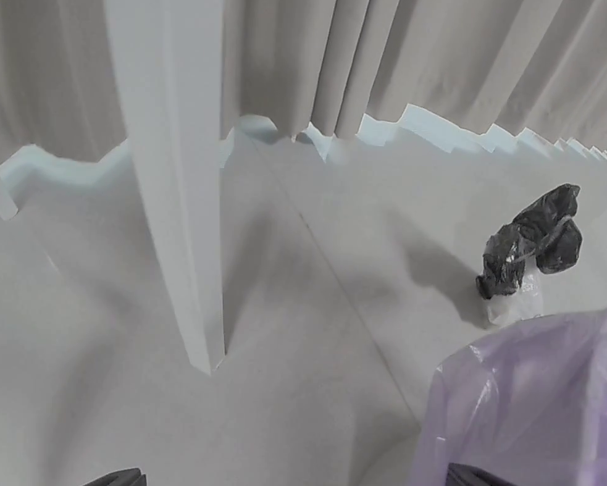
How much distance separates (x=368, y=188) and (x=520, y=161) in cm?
56.6

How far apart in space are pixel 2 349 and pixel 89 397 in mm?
126

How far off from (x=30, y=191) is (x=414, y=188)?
2.052 feet

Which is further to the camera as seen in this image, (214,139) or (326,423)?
(326,423)

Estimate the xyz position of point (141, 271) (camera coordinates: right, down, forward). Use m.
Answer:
(-0.187, 0.027, 0.343)

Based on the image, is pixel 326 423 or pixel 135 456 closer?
pixel 135 456

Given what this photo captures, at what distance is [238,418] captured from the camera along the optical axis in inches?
10.24

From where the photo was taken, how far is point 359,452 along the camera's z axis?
0.26 m

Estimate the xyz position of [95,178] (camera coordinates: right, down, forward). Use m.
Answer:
(-0.307, -0.109, 0.430)

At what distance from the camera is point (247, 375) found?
0.950 feet

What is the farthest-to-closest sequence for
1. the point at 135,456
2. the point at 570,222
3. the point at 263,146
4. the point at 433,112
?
the point at 433,112 → the point at 263,146 → the point at 570,222 → the point at 135,456

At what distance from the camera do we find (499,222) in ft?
1.86

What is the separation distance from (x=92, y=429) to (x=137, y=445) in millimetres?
47

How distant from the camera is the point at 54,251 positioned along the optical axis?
1.103ft

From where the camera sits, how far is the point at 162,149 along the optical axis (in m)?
0.11

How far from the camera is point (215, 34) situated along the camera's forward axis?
0.09m

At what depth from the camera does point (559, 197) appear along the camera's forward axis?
330 millimetres

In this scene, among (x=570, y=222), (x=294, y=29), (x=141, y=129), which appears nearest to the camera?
(x=141, y=129)

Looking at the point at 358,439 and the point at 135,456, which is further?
the point at 358,439

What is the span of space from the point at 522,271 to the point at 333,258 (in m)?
0.24

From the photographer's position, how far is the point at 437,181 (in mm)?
597

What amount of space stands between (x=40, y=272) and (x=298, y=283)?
317 mm

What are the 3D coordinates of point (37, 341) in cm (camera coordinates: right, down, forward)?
(-28.0, 9.0, 26.0)
